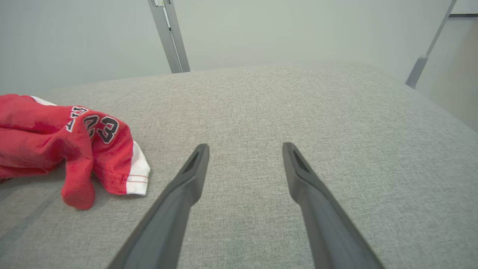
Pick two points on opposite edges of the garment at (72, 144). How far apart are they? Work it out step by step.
True size ≈ 8.0 cm
Edges: (62, 197), (80, 105)
Apparent size = √((80 − 62)² + (197 − 105)²) = 94 px
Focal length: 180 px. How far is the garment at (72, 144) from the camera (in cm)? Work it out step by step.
Depth = focal length × true size ÷ apparent size = 180 × 8.0 ÷ 94 = 15.3 cm
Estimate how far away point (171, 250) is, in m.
0.062
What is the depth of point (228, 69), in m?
0.399
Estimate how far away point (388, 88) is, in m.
0.300
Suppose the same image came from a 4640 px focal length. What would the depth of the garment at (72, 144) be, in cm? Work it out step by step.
Depth = focal length × true size ÷ apparent size = 4640 × 8.0 ÷ 94 = 394.9 cm
